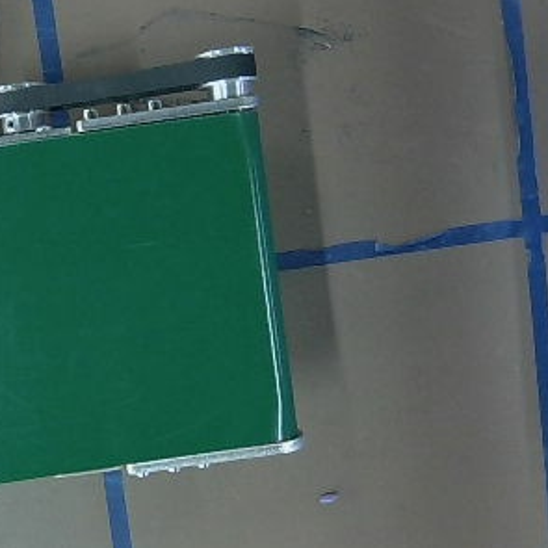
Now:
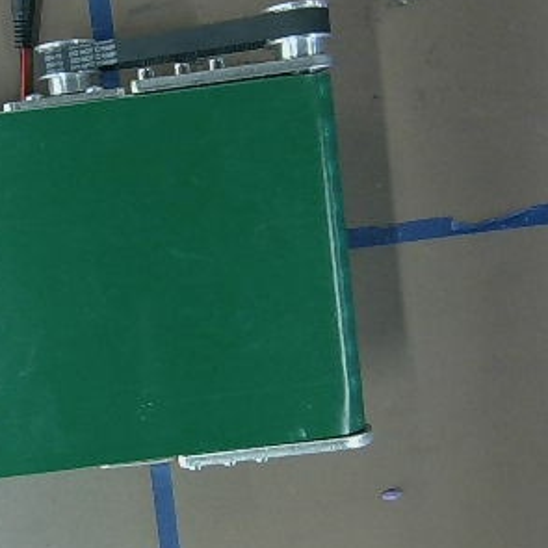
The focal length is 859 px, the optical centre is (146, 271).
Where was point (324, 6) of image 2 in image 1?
[250, 52]
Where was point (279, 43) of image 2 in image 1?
[211, 86]
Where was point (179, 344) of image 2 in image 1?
[125, 361]
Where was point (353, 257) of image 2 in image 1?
[284, 278]
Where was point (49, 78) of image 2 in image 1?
[2, 118]
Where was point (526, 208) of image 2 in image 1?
[443, 231]
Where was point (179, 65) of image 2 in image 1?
[120, 106]
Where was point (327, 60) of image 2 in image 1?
[254, 100]
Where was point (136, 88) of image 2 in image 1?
[81, 127]
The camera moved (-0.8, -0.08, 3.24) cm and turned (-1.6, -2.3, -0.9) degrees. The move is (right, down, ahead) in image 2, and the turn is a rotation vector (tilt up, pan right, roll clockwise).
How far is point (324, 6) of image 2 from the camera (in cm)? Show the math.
In image 1: (250, 52)
Lens distortion: small
With the camera's turn undone = (250, 52) rotated by (1.6, 2.3, 0.9) degrees = (290, 27)
Disparity in x = 290 - 324 = -34 px
Pixels from centre = 290 - 146 = 144 px
Depth = (focal length × move right - pixels from centre × move ahead) / disparity = (859 × (-0.8) - 144 × 3.24) / (-34) = (-687.2 - 466.56) / (-34) = -1153.76 / (-34) = 33.9 cm
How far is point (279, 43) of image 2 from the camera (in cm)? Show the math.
In image 1: (211, 86)
Lens distortion: small
With the camera's turn undone = (211, 86) rotated by (1.6, 2.3, 0.9) degrees = (249, 61)
Disparity in x = 249 - 279 = -30 px
Pixels from centre = 249 - 146 = 103 px
Depth = (focal length × move right - pixels from centre × move ahead) / disparity = (859 × (-0.8) - 103 × 3.24) / (-30) = (-687.2 - 333.72) / (-30) = -1020.92 / (-30) = 34.0 cm
